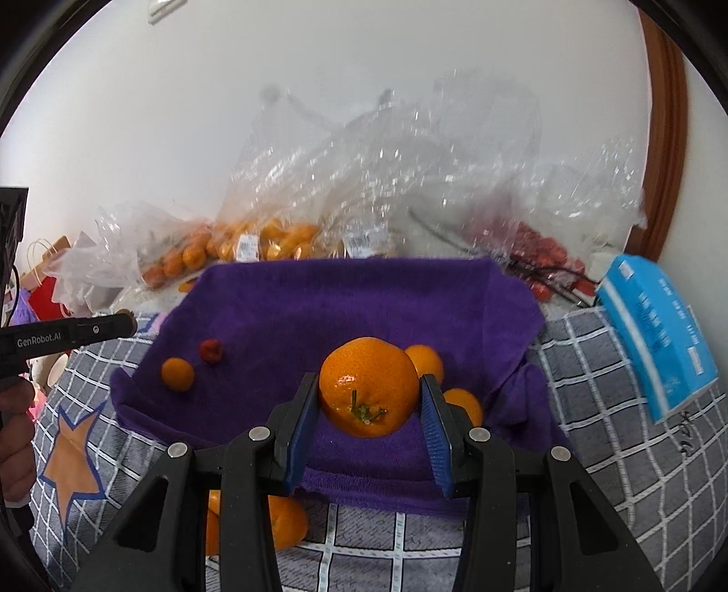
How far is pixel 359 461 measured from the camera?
0.164m

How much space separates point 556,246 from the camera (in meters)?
0.273

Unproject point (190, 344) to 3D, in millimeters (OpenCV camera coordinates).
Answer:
(-183, 35, 244)

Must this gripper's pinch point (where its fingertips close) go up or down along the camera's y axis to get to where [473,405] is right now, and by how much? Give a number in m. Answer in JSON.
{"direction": "down", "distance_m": 0.021}

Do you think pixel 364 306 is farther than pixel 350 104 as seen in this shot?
No

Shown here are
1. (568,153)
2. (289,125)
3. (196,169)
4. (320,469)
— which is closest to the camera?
(320,469)

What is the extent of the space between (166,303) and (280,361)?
235 mm

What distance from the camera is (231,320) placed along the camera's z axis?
27.4cm

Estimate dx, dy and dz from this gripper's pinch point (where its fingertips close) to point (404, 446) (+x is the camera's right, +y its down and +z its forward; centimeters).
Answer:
(2.2, 5.3, 3.8)

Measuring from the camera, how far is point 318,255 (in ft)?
0.993

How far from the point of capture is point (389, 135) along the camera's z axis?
24.8 cm

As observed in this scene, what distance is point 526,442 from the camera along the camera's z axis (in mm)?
136

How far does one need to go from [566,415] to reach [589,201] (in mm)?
266

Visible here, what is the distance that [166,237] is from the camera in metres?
0.316

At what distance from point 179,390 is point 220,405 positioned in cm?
4.5

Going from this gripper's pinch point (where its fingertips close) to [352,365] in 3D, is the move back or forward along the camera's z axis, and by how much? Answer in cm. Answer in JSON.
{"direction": "back", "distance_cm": 2.6}

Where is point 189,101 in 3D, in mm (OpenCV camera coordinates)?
(-284, -329, 280)

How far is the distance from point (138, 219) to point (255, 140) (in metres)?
0.198

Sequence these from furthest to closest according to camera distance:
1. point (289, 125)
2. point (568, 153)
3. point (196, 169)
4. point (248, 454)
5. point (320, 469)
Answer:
point (196, 169), point (568, 153), point (289, 125), point (320, 469), point (248, 454)

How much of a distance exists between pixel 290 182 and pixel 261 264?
11.3 cm

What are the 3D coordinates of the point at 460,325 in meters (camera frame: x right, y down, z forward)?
(0.081, 0.013, 0.241)

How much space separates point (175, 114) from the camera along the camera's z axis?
0.292 metres

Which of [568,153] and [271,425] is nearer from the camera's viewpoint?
[271,425]

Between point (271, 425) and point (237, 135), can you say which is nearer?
point (271, 425)

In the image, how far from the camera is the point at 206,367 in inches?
9.03

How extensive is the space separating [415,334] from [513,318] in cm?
8.4

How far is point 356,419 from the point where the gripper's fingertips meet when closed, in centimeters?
3.2
